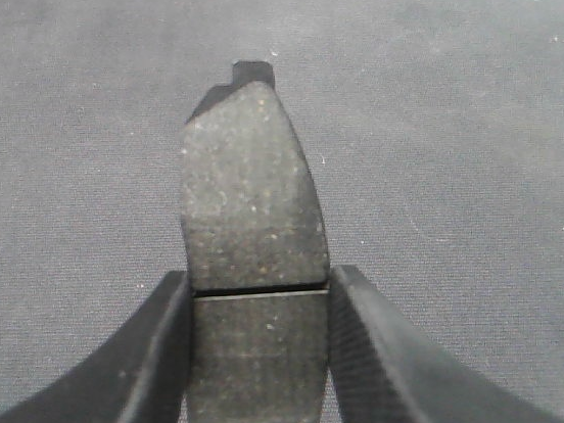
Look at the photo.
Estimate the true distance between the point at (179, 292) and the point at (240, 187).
0.027 m
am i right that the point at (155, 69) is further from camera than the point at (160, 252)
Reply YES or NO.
YES
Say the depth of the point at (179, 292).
0.107 m
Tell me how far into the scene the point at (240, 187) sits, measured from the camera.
0.114 m
